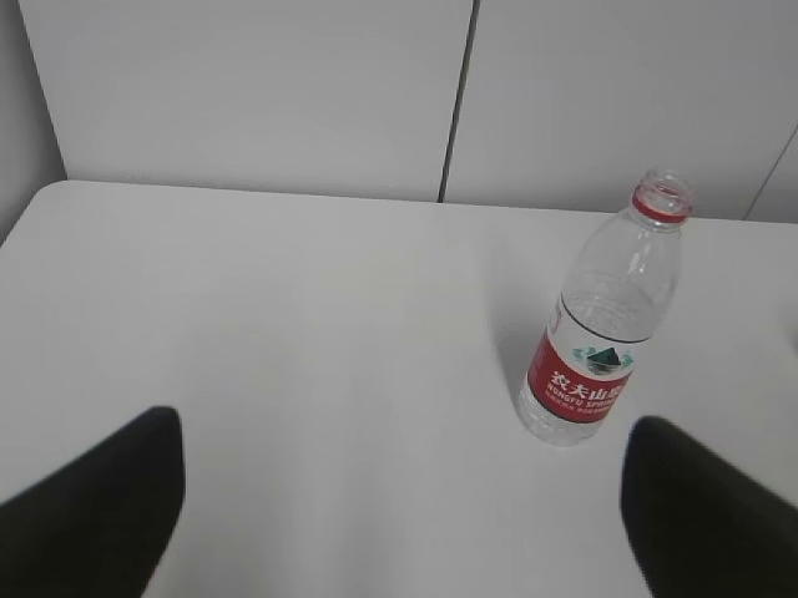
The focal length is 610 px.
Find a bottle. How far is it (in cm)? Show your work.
Pixel: (616, 295)
Edges: (565, 285), (654, 329)
Size in pixels = sqrt((654 - 565)^2 + (329 - 285)^2) = 99 px
Actual size: about 5.2 cm
Distance = focal length * actual size / size in pixels = 610 * 5.2 / 99 = 32.0 cm
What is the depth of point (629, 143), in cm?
62.8
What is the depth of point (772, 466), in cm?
42.4
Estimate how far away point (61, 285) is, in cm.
49.4
